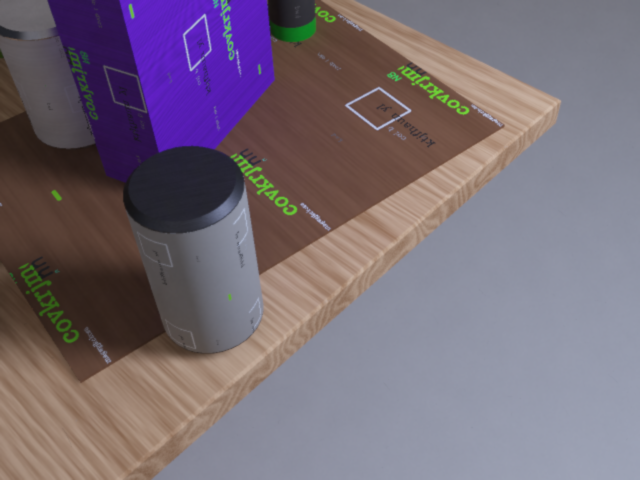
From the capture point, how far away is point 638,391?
119.9cm

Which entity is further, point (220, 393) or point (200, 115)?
point (200, 115)

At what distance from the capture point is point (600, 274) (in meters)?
1.352

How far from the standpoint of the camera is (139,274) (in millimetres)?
533

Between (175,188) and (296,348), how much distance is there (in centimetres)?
15.7

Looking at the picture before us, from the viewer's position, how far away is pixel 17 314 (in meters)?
0.517

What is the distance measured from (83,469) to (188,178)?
0.178m

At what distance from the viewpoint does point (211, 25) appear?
0.551 m

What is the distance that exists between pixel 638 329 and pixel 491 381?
271mm

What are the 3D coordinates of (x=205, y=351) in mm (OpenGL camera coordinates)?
(-71, -69, -482)

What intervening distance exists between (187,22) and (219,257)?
190mm

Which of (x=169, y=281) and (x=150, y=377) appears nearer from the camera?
(x=169, y=281)

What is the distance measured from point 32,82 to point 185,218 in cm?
24.4

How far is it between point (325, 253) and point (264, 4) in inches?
8.37

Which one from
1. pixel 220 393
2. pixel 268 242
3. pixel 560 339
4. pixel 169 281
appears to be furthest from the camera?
pixel 560 339

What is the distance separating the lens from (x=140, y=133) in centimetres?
53.8

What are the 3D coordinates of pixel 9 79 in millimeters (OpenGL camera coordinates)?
(-277, 143, -689)

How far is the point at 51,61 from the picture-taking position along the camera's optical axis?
0.554 metres

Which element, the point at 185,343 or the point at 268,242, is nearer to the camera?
the point at 185,343

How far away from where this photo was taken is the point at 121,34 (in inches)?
18.64

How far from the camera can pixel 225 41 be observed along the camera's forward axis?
0.576 m

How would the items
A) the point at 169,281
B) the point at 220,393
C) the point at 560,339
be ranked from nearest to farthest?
the point at 169,281 < the point at 220,393 < the point at 560,339

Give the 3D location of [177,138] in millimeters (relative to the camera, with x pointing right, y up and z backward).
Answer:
(-103, 73, -559)
